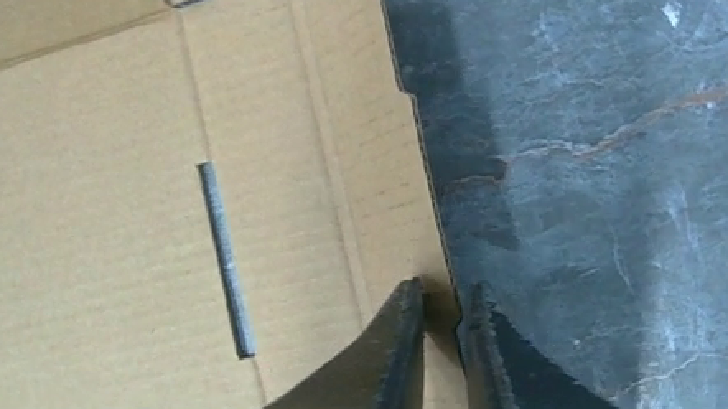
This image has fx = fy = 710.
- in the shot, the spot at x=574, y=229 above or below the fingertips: above
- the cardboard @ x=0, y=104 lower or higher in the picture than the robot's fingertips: higher
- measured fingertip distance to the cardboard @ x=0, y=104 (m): 0.13
